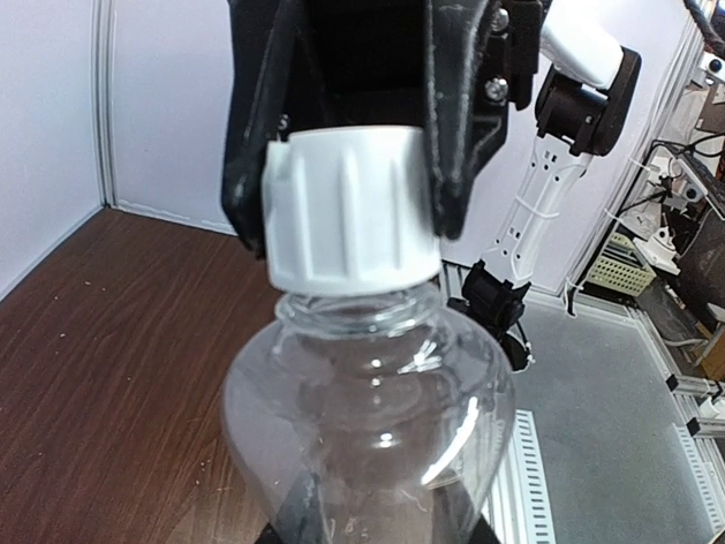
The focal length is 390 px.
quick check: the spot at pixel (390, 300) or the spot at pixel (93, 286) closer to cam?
The spot at pixel (390, 300).
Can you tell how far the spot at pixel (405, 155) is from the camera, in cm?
6.1cm.
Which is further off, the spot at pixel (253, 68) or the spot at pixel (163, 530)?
The spot at pixel (163, 530).
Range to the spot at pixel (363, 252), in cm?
6.3cm.
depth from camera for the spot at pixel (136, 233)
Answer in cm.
64.3cm.
